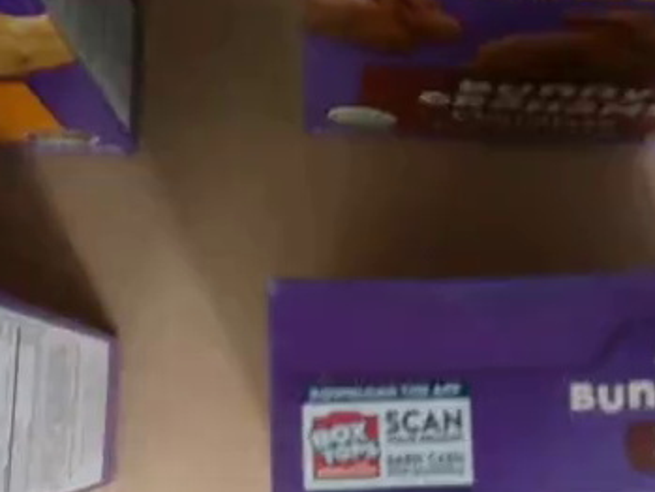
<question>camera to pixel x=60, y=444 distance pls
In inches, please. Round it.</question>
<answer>11 in</answer>
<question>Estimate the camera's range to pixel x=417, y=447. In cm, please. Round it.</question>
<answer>16 cm</answer>
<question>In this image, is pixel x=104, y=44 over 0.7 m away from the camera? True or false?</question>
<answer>false</answer>
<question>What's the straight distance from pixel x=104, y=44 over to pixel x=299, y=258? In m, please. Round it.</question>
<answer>0.10 m</answer>
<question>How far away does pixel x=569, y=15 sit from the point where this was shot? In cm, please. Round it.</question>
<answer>25 cm</answer>
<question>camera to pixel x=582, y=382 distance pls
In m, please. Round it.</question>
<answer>0.16 m</answer>
